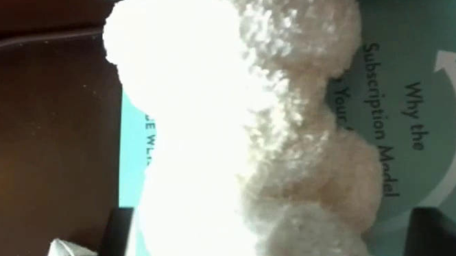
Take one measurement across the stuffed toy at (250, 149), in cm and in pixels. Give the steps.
True size ≈ 8.5 cm
Edge pixels: (148, 164), (357, 134)
Apparent size = √((357 - 148)² + (164 - 134)²) = 211 px
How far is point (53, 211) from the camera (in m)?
0.28
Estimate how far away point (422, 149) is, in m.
0.23
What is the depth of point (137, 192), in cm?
25.5
